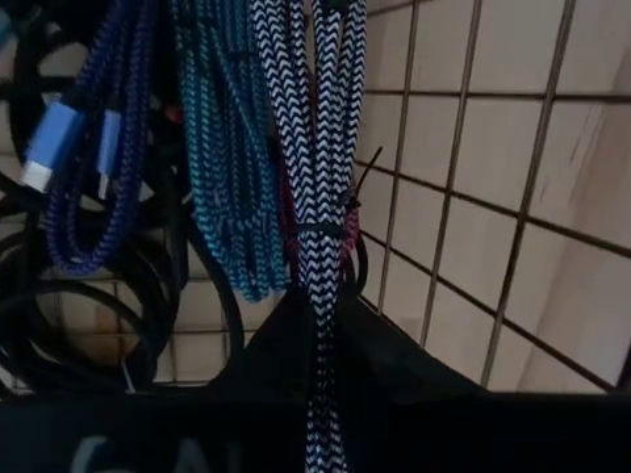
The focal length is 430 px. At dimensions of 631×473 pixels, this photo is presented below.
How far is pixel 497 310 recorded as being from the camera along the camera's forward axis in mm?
232

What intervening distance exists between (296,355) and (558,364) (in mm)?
240

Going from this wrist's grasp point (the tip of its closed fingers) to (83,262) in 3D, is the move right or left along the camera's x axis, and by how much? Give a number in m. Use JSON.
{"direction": "left", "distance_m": 0.070}

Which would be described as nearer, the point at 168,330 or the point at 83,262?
the point at 83,262

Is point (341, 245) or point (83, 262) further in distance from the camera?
point (83, 262)

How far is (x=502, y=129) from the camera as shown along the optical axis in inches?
7.84

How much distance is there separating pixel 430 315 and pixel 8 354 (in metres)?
0.202

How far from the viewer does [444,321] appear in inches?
8.97

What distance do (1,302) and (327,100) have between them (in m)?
0.161

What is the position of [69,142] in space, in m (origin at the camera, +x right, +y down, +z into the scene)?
(-0.068, -0.026, 0.112)

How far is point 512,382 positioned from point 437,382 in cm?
22.1

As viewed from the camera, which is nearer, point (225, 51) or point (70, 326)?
point (225, 51)

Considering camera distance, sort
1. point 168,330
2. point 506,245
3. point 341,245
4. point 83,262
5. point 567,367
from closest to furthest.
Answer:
point 341,245
point 83,262
point 168,330
point 506,245
point 567,367

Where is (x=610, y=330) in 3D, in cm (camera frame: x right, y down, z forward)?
(16.9, 5.4, 25.4)

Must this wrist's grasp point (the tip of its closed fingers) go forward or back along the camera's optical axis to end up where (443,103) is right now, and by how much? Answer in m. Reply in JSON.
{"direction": "forward", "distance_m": 0.080}

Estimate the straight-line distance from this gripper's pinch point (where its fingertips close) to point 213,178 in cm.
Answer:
5.1

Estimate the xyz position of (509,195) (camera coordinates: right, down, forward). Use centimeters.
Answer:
(9.3, -2.0, 21.1)

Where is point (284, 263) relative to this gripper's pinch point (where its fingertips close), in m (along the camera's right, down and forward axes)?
(-0.012, -0.012, 0.018)

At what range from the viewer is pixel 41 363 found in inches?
7.30

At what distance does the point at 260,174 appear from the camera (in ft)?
0.412

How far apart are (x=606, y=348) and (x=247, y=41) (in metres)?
0.263

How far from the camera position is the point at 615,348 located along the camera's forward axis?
0.851ft

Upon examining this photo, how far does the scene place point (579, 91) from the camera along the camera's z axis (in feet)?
0.658

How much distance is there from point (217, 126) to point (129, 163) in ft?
0.089

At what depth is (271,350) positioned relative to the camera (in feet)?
0.235

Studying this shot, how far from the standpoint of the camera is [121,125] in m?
0.116

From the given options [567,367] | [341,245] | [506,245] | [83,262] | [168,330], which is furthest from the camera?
[567,367]
